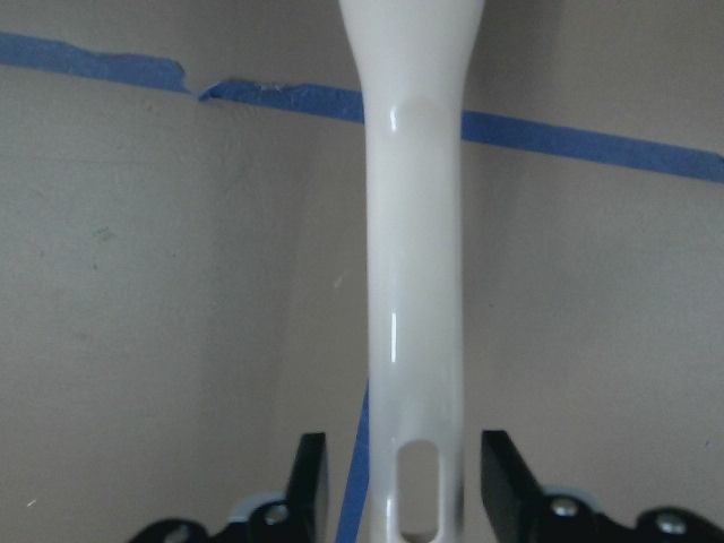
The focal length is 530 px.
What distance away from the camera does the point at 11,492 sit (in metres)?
0.236

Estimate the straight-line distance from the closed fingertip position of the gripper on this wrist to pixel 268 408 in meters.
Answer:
0.079

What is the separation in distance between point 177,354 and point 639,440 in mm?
199

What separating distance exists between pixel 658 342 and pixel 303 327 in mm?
141

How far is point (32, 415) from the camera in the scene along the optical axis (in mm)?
220

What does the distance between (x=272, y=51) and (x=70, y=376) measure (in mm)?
151

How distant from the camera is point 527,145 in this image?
0.180m

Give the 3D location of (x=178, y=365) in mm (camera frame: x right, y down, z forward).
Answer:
(-75, 37, 212)

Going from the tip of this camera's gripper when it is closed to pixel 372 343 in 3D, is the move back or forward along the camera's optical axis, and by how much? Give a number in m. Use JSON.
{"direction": "back", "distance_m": 0.031}

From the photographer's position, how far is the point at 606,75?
0.564 ft

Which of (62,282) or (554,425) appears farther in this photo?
(554,425)

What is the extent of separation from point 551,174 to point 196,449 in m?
0.182

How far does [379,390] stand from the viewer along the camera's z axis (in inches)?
5.05

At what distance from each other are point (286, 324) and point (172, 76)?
0.096 meters

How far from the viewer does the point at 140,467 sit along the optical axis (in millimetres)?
231

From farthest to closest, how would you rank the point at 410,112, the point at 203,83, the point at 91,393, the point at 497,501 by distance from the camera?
the point at 91,393, the point at 203,83, the point at 497,501, the point at 410,112

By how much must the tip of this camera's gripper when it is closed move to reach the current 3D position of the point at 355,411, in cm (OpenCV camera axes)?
(-1.5, 0.0, 6.0)

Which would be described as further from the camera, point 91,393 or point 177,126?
point 91,393

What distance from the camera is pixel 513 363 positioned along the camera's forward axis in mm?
212

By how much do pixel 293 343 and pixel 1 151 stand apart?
0.123 meters

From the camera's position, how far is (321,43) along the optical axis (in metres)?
0.168

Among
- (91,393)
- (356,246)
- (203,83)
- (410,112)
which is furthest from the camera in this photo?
(91,393)

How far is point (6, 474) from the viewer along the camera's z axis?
0.232 metres

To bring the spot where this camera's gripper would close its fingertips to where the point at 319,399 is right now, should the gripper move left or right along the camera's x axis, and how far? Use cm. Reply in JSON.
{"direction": "left", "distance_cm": 3.0}

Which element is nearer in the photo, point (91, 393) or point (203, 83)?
point (203, 83)

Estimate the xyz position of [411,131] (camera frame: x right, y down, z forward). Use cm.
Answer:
(1.1, -3.2, 12.0)

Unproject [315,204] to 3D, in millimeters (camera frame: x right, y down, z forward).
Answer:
(-17, -25, 187)
